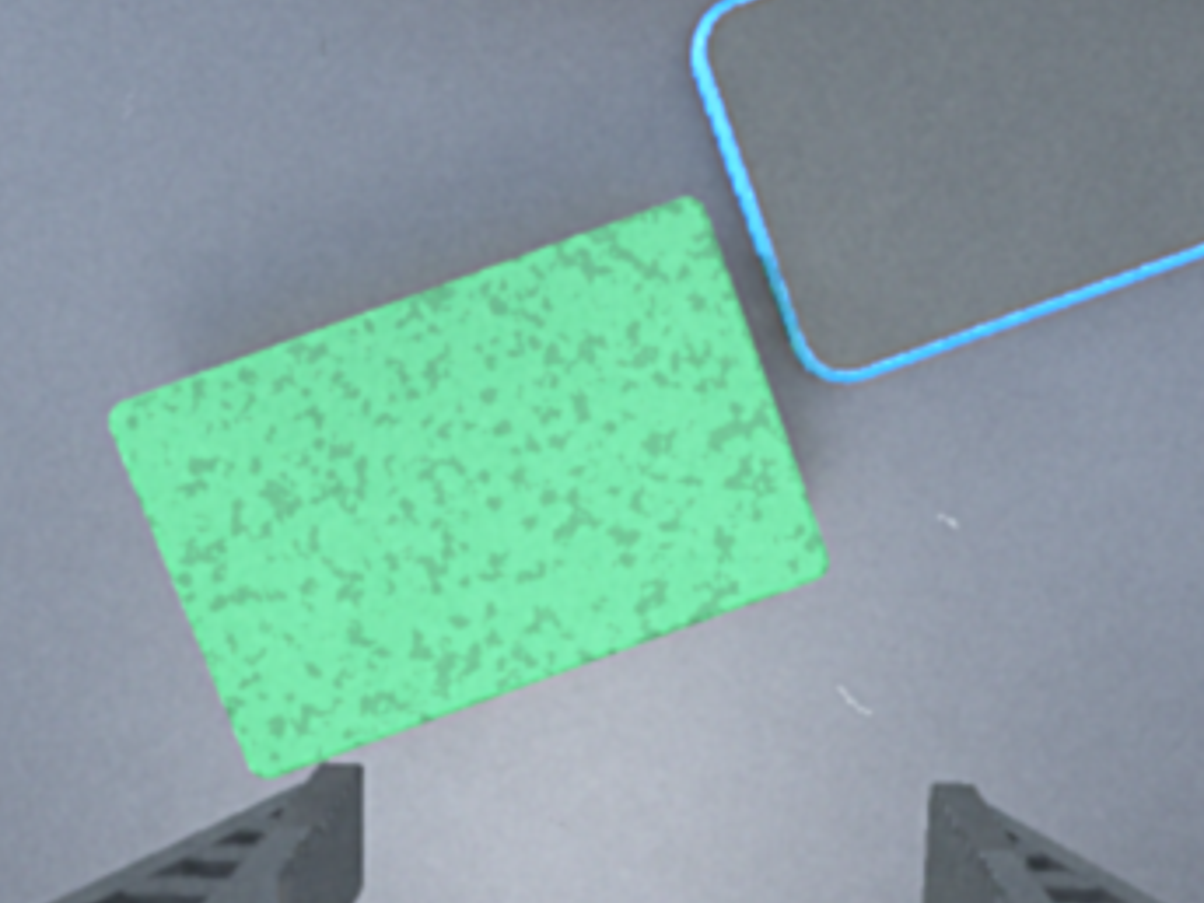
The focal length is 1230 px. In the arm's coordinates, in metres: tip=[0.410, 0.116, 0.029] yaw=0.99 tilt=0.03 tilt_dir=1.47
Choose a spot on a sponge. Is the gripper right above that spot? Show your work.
Sponge: pixel (474, 488)
Where the gripper would land: (639, 614)
Offset right in the image ~ -0.029 m
Offset up in the image ~ 0.030 m
Image right, in the arm's axes = (cos(yaw), sin(yaw)) = (cos(0.99), sin(0.99)) = (0.549, 0.836)
Image up, in the arm's axes = (-sin(yaw), cos(yaw)) = (-0.836, 0.549)
Move = offset right * image right + offset up * image up = -0.029 * (0.549, 0.836) + 0.030 * (-0.836, 0.549) = (-0.041, -0.008) m
Target = tip + move = (0.410, 0.116) + (-0.041, -0.008) = (0.369, 0.108) m
Length of the move = sqrt((-0.041)**2 + (-0.008)**2) = 0.042 m
Lined up (within 0.02 m)? 0.042 >= 0.02, so no
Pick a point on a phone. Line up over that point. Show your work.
Phone: pixel (1121, 75)
Where the gripper would land: (639, 614)
Offset right in the image ~ 0.089 m
Offset up in the image ~ 0.111 m
Image right, in the arm's axes = (cos(yaw), sin(yaw)) = (cos(0.99), sin(0.99)) = (0.549, 0.836)
Image up, in the arm's axes = (-sin(yaw), cos(yaw)) = (-0.836, 0.549)
Move = offset right * image right + offset up * image up = 0.089 * (0.549, 0.836) + 0.111 * (-0.836, 0.549) = (-0.044, 0.135) m
Target = tip + move = (0.410, 0.116) + (-0.044, 0.135) = (0.366, 0.251) m
Length of the move = sqrt((-0.044)**2 + 0.135**2) = 0.142 m
Lined up before moving (within 0.02 m)? 0.142 >= 0.02, so no
